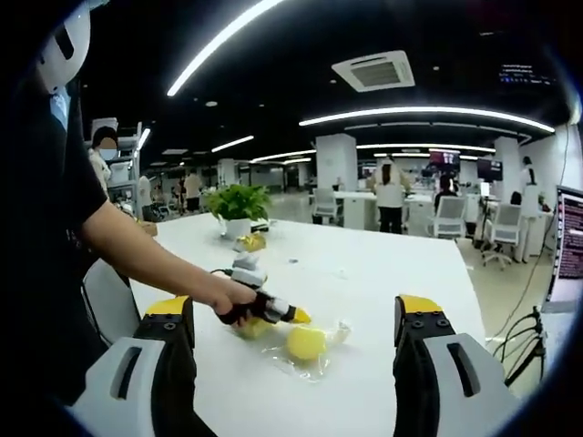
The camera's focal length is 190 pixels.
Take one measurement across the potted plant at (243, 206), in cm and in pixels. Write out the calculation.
True span ≈ 31.5 cm
Edges: (218, 218), (268, 195)
Apparent span = √((268 − 218)² + (218 − 195)²) = 55 px
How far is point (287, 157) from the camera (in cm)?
554.3
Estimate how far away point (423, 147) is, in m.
4.794
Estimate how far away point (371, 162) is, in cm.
560.8
